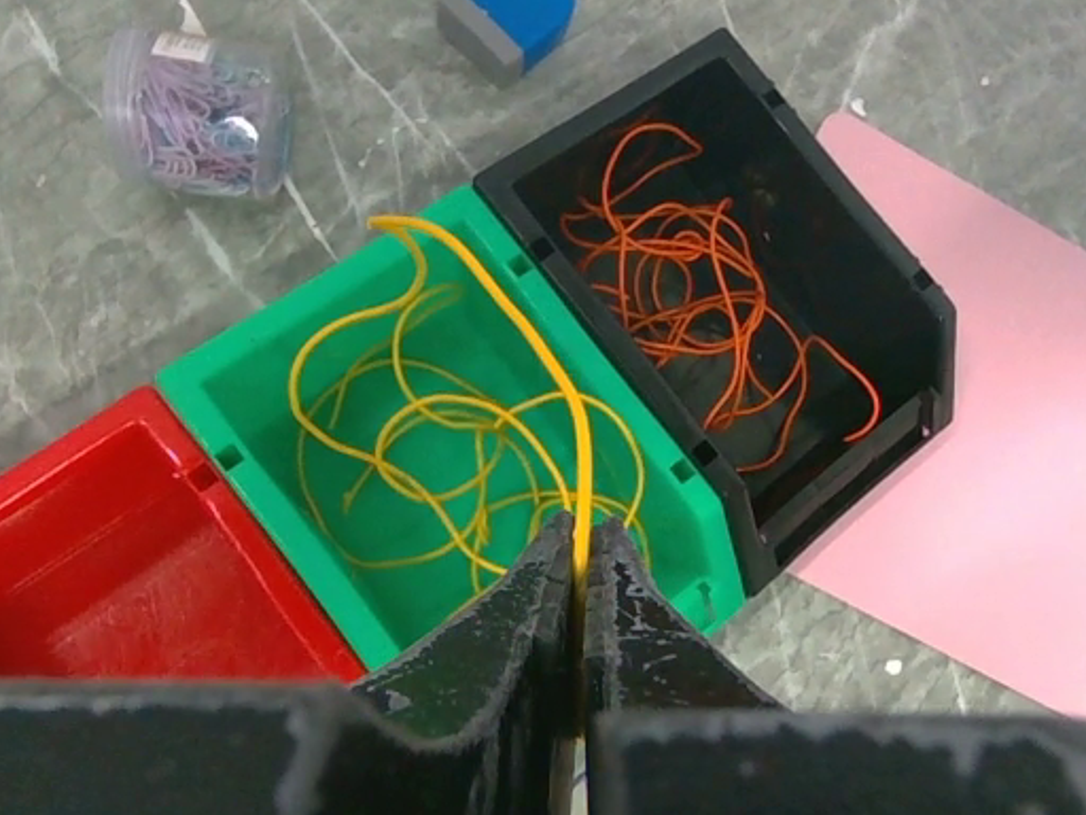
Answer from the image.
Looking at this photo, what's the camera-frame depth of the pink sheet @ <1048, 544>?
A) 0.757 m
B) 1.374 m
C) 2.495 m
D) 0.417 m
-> D
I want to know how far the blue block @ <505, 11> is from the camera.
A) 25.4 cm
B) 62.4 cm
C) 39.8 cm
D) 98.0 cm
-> C
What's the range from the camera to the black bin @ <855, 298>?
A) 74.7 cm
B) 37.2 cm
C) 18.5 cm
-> B
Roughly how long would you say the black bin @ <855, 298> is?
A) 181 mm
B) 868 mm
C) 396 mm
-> A
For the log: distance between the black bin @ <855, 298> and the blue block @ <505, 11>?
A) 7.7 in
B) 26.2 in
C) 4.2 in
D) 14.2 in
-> A
